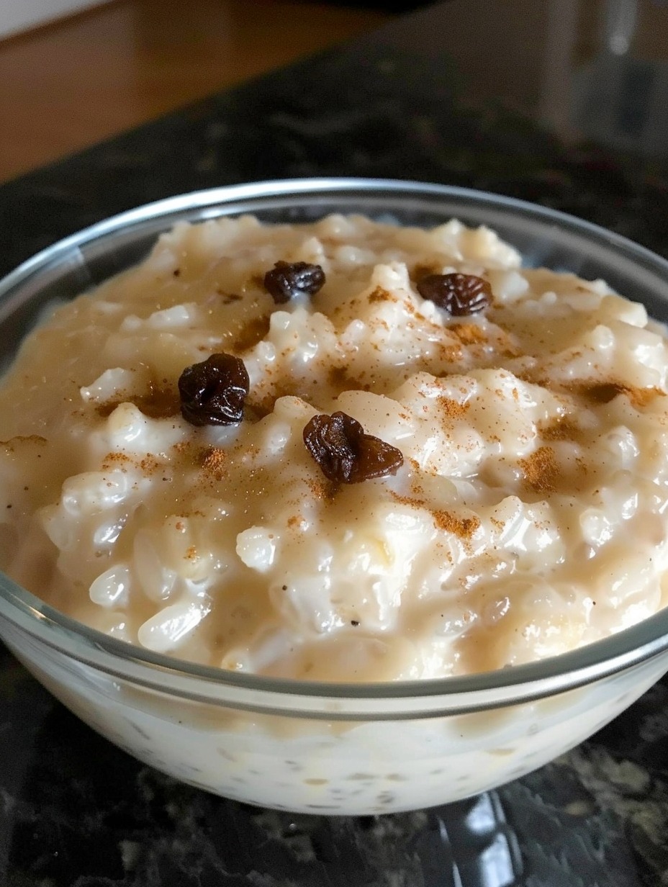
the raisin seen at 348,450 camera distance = 8.9 inches
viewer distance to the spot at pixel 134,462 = 9.1 inches
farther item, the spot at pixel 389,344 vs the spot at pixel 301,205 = The spot at pixel 301,205
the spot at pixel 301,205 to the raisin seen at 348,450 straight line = 4.2 inches
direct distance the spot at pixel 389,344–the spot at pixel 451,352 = 0.4 inches
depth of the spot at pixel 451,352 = 10.0 inches
